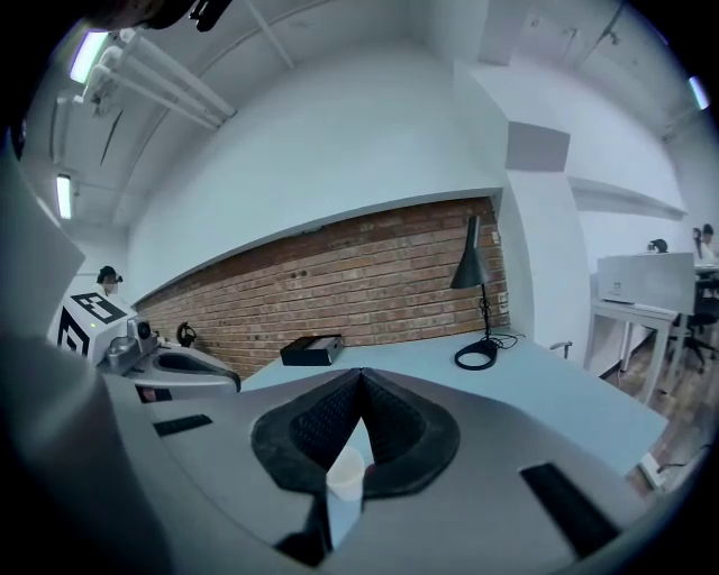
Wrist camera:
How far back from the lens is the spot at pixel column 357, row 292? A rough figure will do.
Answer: Maybe 87 centimetres.
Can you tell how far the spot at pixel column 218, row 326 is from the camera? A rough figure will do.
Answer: I'd say 111 centimetres.
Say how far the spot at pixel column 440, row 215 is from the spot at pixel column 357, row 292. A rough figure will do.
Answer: Estimated: 58 centimetres.
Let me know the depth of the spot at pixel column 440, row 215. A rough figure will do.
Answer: Looks like 77 centimetres.
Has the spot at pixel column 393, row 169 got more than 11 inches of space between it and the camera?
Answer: yes
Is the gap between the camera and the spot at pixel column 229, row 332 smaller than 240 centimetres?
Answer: yes
